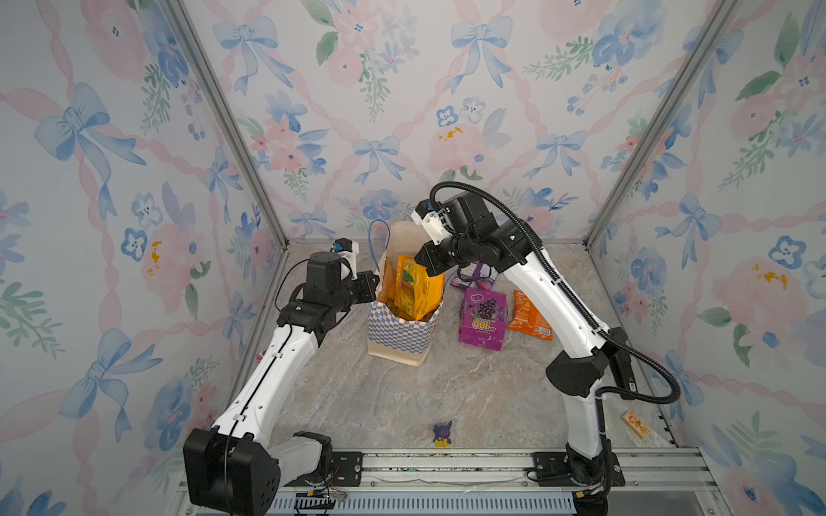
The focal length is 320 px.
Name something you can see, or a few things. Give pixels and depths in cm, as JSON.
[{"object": "purple toy figure", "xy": [442, 433], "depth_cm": 75.8}, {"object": "aluminium base rail", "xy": [395, 481], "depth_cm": 74.1}]
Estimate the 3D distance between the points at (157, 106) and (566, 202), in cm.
116.6
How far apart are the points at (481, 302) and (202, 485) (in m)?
0.766
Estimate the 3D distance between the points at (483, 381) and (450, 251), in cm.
45.8
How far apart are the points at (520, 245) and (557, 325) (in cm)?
14.1
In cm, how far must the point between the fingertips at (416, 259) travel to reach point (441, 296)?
10.4
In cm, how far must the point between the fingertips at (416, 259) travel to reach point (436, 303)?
11.1
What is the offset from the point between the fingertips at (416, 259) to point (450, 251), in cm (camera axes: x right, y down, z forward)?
6.5, -0.8, -12.3
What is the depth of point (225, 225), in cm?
91.3
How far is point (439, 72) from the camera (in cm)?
83.1
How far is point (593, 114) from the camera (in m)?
0.905
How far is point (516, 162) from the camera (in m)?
1.022
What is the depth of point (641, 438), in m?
0.798
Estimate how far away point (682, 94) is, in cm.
82.6
